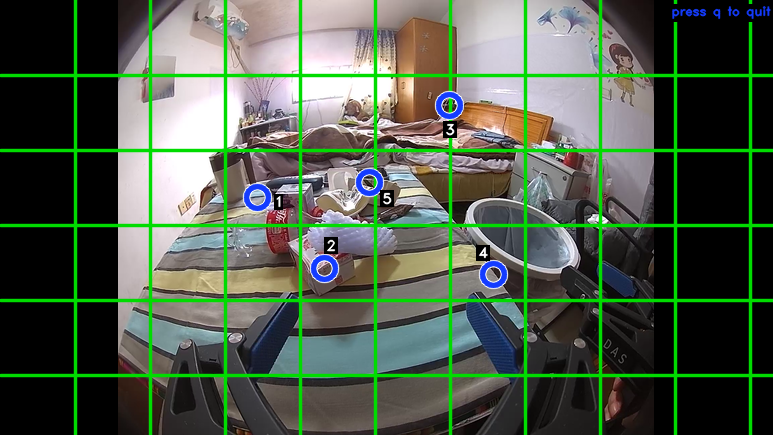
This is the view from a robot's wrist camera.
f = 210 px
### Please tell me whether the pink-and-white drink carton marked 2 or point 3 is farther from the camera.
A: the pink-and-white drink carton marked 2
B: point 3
B

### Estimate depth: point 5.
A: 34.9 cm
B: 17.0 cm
A

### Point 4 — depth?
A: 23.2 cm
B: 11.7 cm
A

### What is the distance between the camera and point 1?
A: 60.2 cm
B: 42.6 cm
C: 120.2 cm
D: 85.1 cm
B

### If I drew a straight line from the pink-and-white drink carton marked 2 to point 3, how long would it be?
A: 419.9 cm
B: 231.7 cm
B

